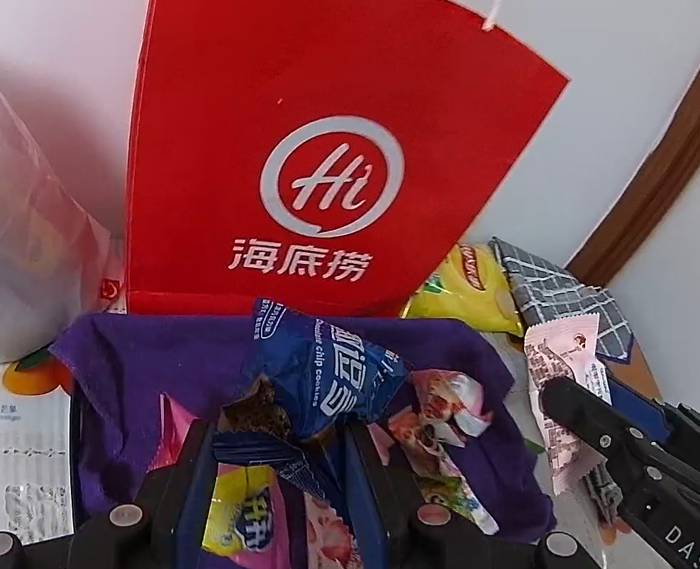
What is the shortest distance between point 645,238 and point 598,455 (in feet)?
1.919

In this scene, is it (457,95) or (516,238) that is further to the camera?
(516,238)

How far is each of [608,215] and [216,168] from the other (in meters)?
0.642

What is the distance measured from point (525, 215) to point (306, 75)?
17.33 inches

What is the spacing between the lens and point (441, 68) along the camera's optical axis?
203mm

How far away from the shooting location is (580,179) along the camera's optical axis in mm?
535

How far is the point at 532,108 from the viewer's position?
23.3 cm

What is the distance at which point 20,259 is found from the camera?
187 mm

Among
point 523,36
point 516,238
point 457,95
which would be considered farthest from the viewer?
point 516,238

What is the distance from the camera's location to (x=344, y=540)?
235mm

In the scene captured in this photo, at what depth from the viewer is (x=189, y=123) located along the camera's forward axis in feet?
0.621

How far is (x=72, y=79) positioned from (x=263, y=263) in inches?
7.62

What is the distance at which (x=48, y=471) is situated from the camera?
0.201 m

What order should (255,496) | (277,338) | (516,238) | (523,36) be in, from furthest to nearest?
(516,238) > (523,36) > (255,496) > (277,338)

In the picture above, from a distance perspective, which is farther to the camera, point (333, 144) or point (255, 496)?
point (333, 144)

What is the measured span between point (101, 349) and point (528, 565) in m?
0.267

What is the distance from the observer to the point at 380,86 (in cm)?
20.5

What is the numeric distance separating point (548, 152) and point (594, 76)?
11.6 cm

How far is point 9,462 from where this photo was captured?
7.49 inches

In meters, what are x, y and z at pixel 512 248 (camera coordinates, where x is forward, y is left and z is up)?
(0.552, -0.217, 0.050)

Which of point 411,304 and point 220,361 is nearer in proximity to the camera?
point 220,361

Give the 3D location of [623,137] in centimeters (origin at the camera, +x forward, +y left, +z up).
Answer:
(49.9, -39.0, 20.9)

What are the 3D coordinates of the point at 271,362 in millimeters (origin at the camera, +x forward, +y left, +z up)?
(123, 22, -23)
